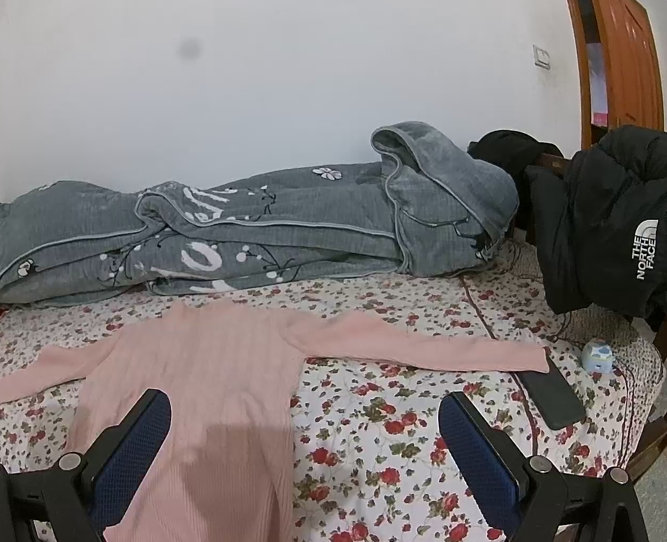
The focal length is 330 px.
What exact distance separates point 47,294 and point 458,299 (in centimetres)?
101.1

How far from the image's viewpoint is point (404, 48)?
2.864ft

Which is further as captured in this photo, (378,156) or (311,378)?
(378,156)

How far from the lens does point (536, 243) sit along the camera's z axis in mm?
467

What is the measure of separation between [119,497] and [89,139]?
3.897ft

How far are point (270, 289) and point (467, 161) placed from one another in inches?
21.72

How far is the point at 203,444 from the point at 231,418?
49 mm

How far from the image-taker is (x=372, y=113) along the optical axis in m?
0.95

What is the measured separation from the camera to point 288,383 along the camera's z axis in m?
0.42

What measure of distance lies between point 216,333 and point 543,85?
4.707 feet

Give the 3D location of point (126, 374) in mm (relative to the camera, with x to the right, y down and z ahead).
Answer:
(-326, 159, 423)

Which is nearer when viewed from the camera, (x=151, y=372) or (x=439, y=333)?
(x=151, y=372)

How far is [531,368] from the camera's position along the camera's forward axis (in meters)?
0.40

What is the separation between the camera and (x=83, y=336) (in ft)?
1.75

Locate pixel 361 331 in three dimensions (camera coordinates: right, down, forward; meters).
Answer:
(0.044, 0.094, 0.503)

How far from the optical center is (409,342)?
19.24 inches

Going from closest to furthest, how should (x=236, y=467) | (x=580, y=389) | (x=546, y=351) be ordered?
(x=236, y=467), (x=580, y=389), (x=546, y=351)

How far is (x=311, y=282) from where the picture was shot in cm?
72.3

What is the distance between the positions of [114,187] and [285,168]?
58.4 cm

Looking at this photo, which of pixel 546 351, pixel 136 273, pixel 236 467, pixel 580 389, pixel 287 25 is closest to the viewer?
pixel 236 467

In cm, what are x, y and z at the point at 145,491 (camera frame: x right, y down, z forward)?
(-20.5, 24.2, 25.5)

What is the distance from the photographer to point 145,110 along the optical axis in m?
0.82

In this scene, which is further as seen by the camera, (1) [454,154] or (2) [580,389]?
(1) [454,154]
